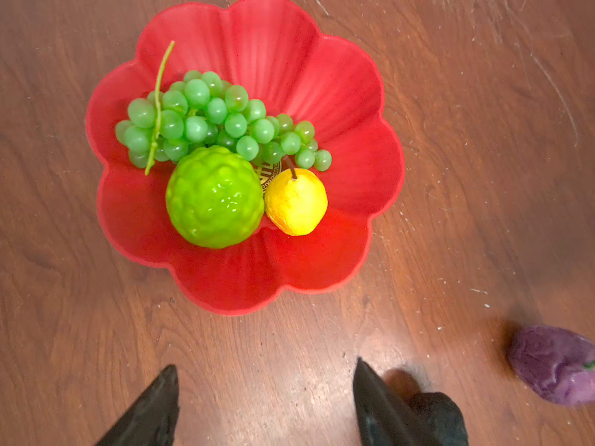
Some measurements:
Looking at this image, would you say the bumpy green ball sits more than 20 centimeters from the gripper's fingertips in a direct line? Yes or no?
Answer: No.
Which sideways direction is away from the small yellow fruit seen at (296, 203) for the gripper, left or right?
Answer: Left.
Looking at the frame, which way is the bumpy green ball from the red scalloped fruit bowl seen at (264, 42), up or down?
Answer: Down.
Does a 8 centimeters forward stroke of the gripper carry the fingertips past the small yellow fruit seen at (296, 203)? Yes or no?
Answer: No.
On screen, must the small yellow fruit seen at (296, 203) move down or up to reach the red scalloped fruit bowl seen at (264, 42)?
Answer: Up.
